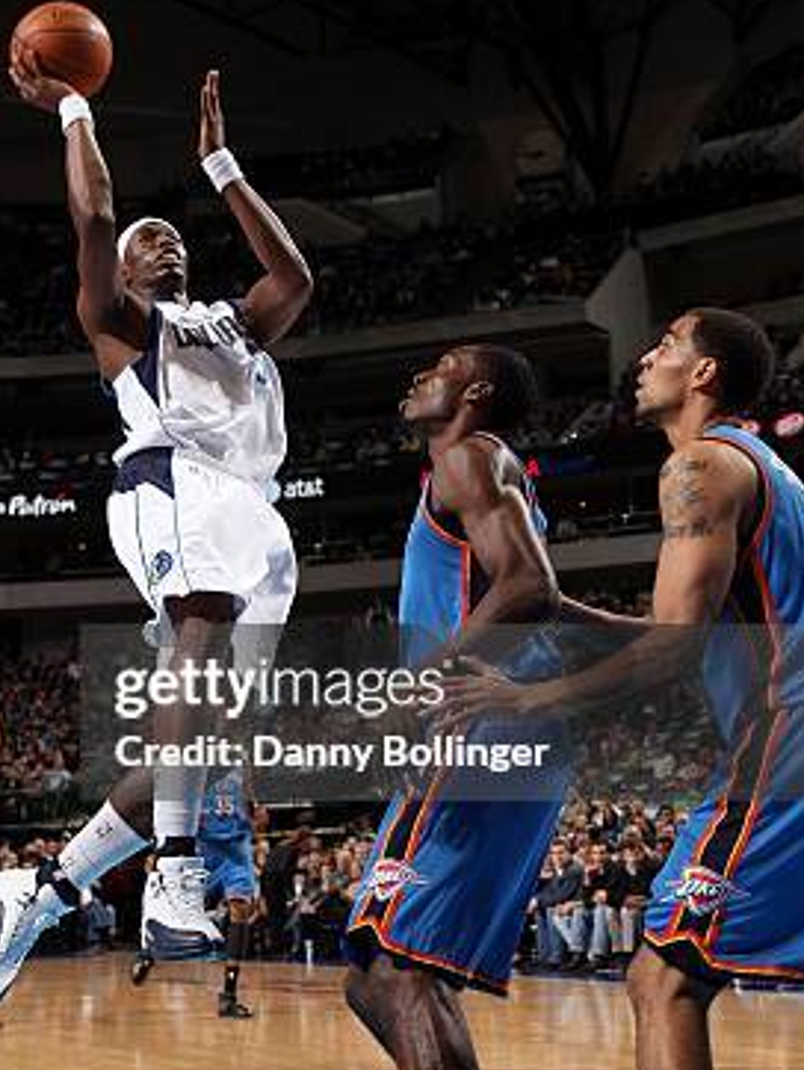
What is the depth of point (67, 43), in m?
5.102
